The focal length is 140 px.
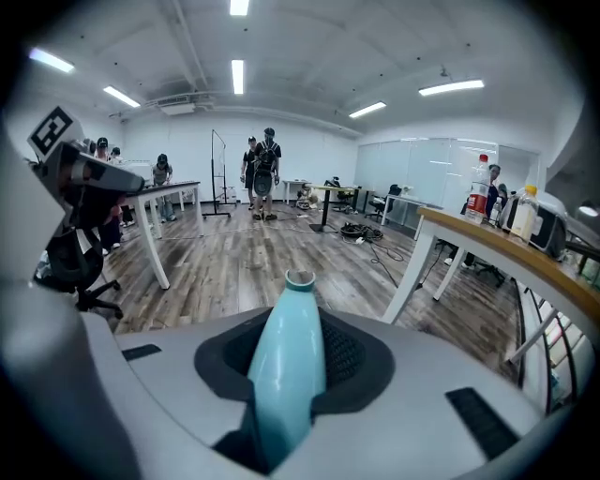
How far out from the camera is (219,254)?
4.693 feet

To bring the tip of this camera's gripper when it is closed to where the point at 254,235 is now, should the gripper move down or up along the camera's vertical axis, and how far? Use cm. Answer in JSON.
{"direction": "up", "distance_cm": 9.0}

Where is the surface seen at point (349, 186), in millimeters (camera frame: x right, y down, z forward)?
(1977, -2052, 5206)

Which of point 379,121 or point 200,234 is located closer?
point 200,234

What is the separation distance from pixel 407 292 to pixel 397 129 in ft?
16.100

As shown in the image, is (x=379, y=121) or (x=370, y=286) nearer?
(x=370, y=286)

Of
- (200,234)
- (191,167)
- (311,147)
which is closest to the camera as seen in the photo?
(200,234)

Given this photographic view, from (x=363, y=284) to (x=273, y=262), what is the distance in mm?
868

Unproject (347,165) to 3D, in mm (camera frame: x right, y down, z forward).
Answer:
(1840, -2766, 4880)

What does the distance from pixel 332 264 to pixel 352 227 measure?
1.102 metres

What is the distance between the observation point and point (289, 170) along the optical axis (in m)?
4.394

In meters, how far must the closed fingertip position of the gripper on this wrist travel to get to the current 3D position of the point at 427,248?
0.487

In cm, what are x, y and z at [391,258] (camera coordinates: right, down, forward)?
(118.2, 25.5, 161.5)

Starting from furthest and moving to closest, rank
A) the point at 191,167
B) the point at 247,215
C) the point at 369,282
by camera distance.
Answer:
the point at 191,167
the point at 247,215
the point at 369,282

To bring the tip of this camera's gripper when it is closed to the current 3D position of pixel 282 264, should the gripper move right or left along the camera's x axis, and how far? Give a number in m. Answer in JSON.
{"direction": "left", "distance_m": 0.151}

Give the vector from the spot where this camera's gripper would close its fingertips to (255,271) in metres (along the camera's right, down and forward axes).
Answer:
(-0.383, 0.245, 1.122)

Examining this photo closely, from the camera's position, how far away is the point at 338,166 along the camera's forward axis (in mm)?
4814

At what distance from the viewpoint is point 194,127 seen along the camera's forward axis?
3.020 meters

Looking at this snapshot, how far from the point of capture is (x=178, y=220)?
2.379m

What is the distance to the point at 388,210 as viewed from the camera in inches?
127.71

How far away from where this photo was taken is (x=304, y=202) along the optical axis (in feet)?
13.404

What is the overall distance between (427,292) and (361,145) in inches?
209.18

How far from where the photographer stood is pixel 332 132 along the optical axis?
14.126ft

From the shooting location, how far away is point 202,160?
11.424ft

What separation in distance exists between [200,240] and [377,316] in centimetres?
211.9

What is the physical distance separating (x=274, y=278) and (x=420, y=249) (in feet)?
3.390
